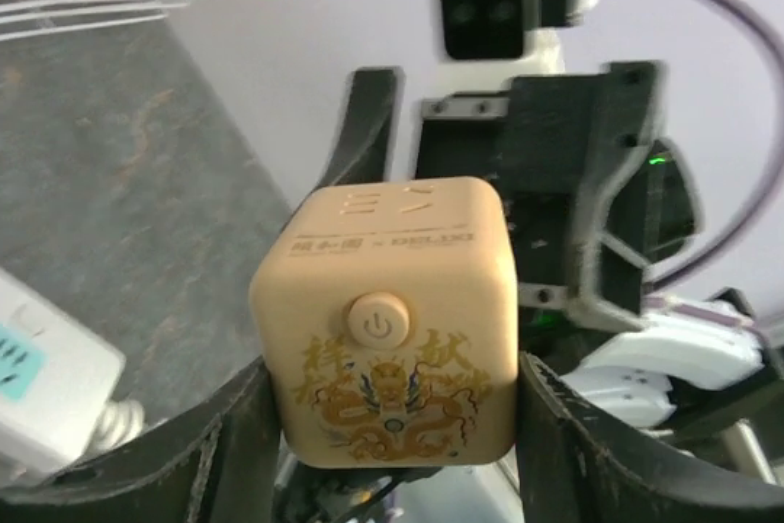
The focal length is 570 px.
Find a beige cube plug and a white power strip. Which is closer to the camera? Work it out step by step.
Beige cube plug: at (384, 292), depth ≈ 11.4 cm
White power strip: at (25, 379), depth ≈ 30.1 cm
Compare the depths: 11.4 < 30.1
Closer: beige cube plug
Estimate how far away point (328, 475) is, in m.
0.520
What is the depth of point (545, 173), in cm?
22.3
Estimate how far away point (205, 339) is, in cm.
48.2
